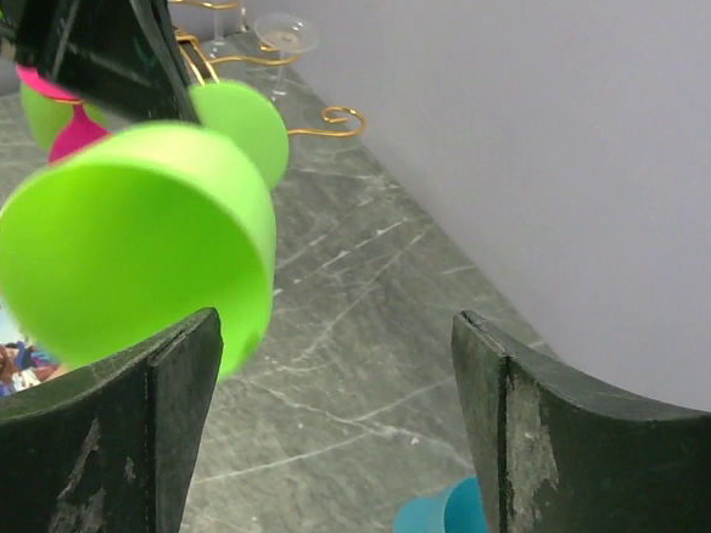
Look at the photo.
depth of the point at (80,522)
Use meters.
Roughly 0.073 m.

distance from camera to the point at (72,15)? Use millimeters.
I'd say 238 mm.

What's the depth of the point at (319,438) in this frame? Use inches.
The camera is 22.3 in from the point at (319,438).

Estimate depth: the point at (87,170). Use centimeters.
14.0 cm from the camera.

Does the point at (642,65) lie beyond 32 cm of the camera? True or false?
True

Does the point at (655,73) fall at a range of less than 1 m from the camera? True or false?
True

